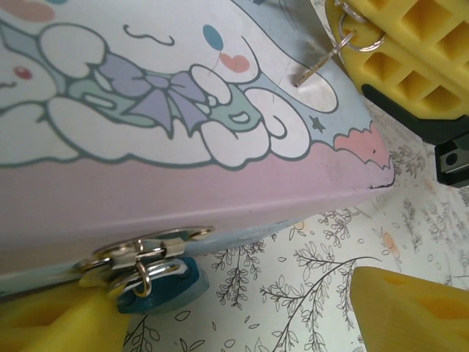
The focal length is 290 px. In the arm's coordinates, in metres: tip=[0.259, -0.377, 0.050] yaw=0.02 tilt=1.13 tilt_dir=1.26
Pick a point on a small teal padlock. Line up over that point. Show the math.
Small teal padlock: at (173, 291)
Spot straight below the gripper: (197, 297)
Gap right in the picture ≈ -0.020 m
Gap up in the picture ≈ -0.005 m (measured in the arm's xy plane; from this camera angle, the point appears above the landing spot)
Picture right, in the arm's axes = (cos(yaw), sin(yaw)) = (cos(0.02), sin(0.02)) = (1.000, 0.020)
Picture up, in the arm's axes = (-sin(yaw), cos(yaw)) = (-0.020, 1.000)
Move = gap right × picture right + gap up × picture up = -0.020 × (1.000, 0.020) + (-0.005) × (-0.020, 1.000) = (-0.020, -0.005) m
New position = tip + move = (0.259, -0.377) + (-0.020, -0.005) = (0.239, -0.382) m
Distance to move = √((-0.020)² + (-0.005)²) = 0.021 m
Lined up before the move (within 0.02 m)? 0.021 ≥ 0.02, so no
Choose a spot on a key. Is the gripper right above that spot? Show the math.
Key: at (347, 38)
Spot straight below the gripper: (197, 297)
Gap right in the picture ≈ 0.008 m
Gap up in the picture ≈ 0.069 m
Picture right, in the arm's axes = (cos(yaw), sin(yaw)) = (cos(0.02), sin(0.02)) = (1.000, 0.020)
Picture up, in the arm's axes = (-sin(yaw), cos(yaw)) = (-0.020, 1.000)
Move = gap right × picture right + gap up × picture up = 0.008 × (1.000, 0.020) + 0.069 × (-0.020, 1.000) = (0.007, 0.069) m
New position = tip + move = (0.259, -0.377) + (0.007, 0.069) = (0.266, -0.308) m
Distance to move = √(0.007² + 0.069²) = 0.069 m
Lined up (within 0.02 m)? 0.069 ≥ 0.02, so no
